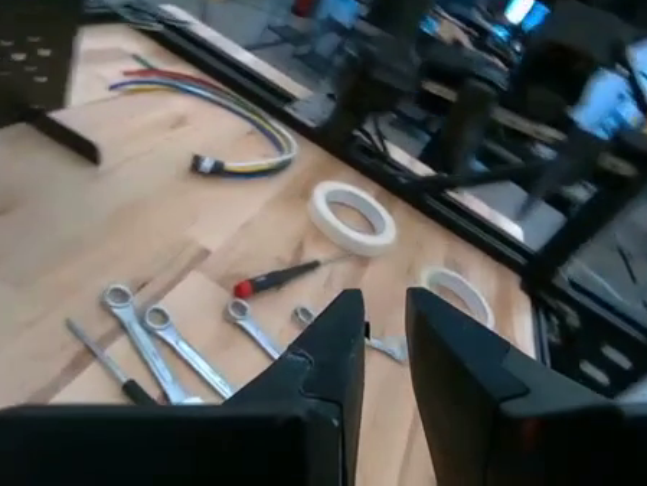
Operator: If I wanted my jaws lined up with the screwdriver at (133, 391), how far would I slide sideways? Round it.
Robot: Left 6 inches
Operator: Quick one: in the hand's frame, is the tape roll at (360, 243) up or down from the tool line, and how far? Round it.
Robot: Down 5 inches
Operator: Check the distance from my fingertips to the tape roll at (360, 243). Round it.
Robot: Around 17 inches
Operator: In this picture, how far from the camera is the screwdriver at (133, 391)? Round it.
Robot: Around 11 inches
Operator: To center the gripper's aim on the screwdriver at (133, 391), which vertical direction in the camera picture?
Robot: Down
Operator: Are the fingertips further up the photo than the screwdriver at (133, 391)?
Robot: Yes
